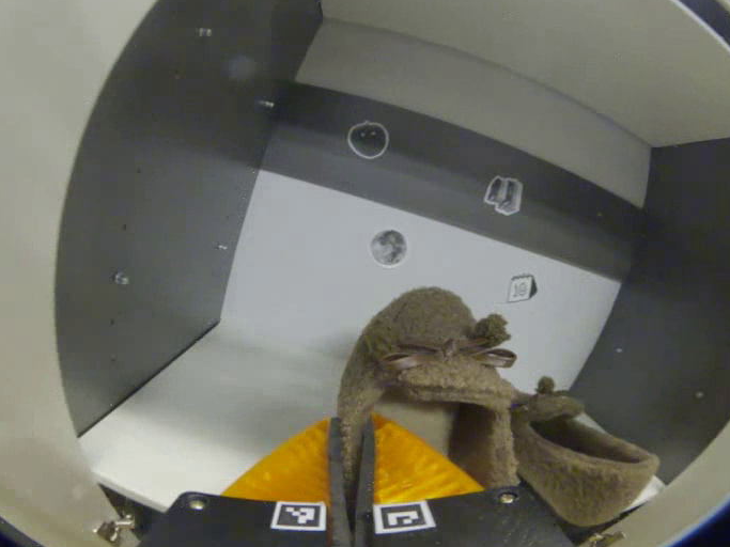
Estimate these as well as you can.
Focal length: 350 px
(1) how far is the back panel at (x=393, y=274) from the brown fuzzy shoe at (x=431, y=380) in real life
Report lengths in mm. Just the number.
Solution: 265
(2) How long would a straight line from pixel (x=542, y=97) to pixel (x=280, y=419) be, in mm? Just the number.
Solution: 522
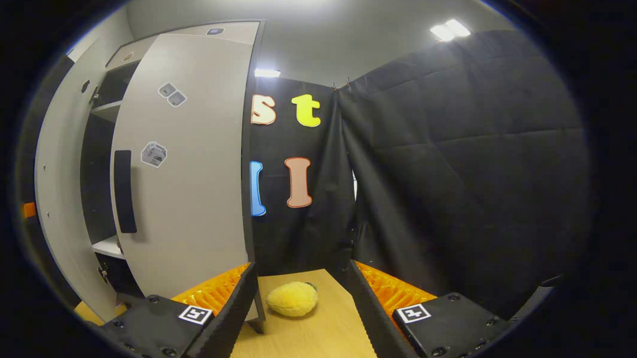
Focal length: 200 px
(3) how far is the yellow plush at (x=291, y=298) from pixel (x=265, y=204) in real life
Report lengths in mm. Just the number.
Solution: 618
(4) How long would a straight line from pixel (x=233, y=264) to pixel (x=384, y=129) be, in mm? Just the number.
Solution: 997
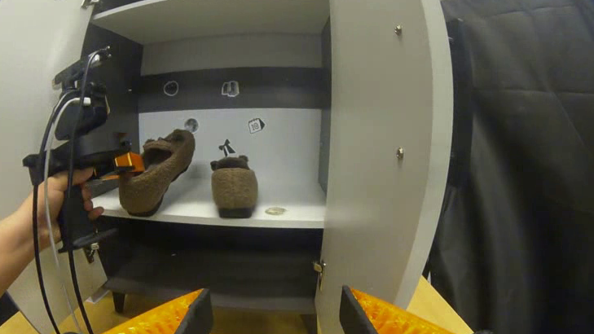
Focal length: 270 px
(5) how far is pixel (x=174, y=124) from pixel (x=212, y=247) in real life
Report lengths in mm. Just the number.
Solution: 413
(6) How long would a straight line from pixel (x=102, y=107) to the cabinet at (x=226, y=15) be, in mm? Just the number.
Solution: 416
